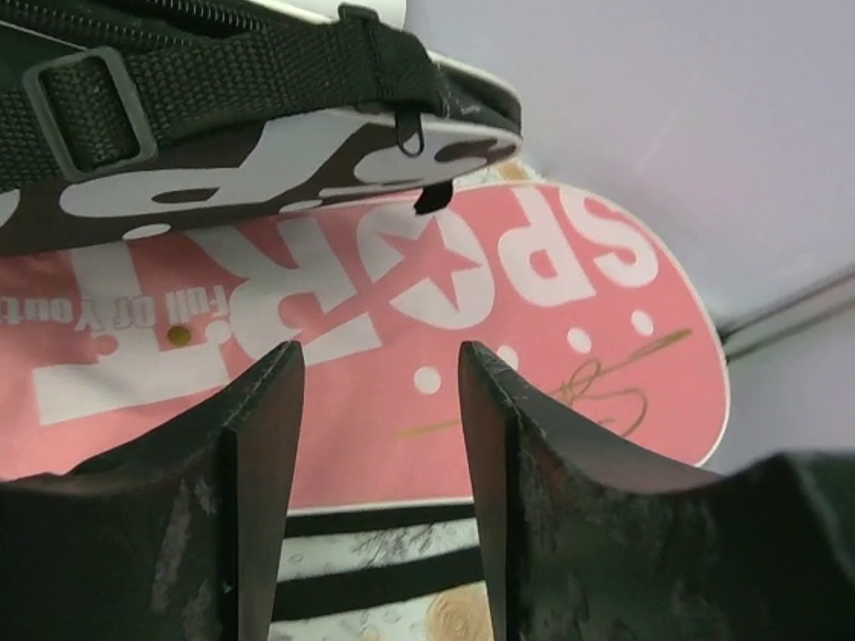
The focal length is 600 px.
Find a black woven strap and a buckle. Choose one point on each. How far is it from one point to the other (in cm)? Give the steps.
Black woven strap: at (93, 113), depth ≈ 11.8 cm
Buckle: at (130, 98), depth ≈ 11.9 cm
Gap across the image ≈ 0.8 cm
Depth gap = 11.9 - 11.8 = 0.1 cm
Straight-line distance = sqrt(gap across the image^2 + depth gap^2) = sqrt(0.8^2 + 0.1^2) = 0.8 cm
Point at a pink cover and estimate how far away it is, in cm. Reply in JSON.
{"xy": [32, 362], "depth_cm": 25.7}
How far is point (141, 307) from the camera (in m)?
0.297
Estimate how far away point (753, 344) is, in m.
0.534
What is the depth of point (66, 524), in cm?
4.5
